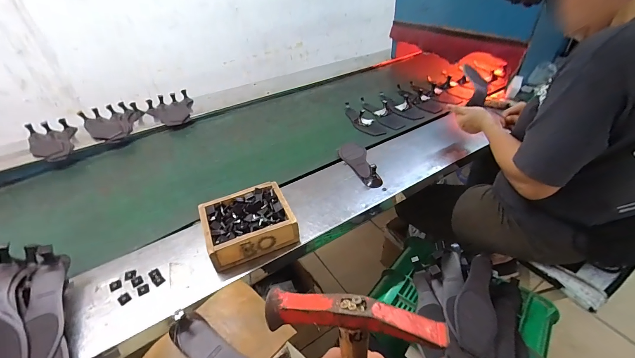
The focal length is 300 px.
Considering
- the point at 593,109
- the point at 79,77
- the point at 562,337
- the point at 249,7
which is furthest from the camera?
the point at 249,7

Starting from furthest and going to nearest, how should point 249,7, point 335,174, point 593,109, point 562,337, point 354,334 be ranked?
point 249,7 > point 562,337 > point 335,174 > point 593,109 > point 354,334

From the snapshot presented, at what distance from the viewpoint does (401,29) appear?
152.0 centimetres

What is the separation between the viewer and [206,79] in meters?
2.013

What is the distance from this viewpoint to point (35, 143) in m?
1.014

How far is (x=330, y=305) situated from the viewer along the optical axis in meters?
0.249

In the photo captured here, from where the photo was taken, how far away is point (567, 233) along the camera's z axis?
2.263 feet

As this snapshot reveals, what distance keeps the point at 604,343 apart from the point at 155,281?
5.586 feet

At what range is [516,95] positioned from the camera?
1150 millimetres

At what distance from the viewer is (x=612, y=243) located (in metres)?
0.698

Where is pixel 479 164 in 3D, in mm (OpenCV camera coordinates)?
(652, -57, 1196)

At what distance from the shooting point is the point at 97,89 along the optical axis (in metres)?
1.709

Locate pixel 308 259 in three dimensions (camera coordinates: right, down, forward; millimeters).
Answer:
(-47, 431, 1586)

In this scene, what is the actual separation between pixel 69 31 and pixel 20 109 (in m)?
0.484

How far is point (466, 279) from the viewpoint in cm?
67.6

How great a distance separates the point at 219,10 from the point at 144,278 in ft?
6.029

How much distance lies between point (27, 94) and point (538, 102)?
2.227m

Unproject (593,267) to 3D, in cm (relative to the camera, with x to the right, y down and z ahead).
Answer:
(67.6, 21.7, 72.7)

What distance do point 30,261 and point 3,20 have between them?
1.545m

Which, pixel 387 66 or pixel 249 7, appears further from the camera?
pixel 249 7

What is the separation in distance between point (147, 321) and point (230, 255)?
0.176 m

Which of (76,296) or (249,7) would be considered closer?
(76,296)

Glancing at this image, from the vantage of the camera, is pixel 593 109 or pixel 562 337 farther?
pixel 562 337
